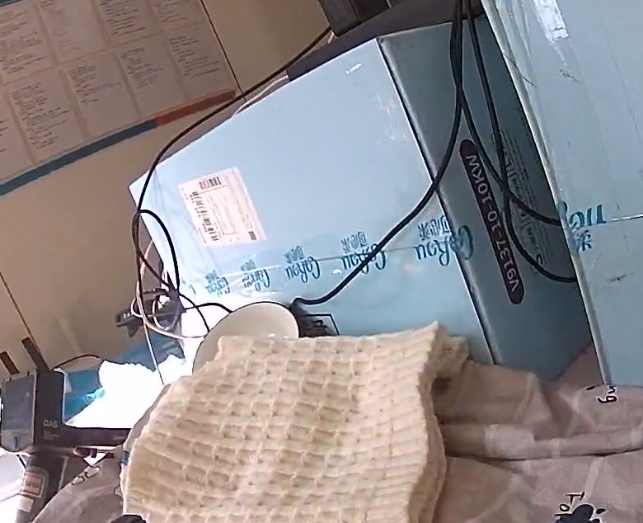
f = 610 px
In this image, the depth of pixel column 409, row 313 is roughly 45.0cm.
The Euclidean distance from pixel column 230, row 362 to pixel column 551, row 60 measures 32.6cm.
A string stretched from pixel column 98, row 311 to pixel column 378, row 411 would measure 184.1cm.
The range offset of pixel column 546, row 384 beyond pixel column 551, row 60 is 8.8cm.
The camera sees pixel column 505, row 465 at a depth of 34.2cm.
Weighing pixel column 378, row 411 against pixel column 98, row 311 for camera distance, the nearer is pixel column 378, row 411.
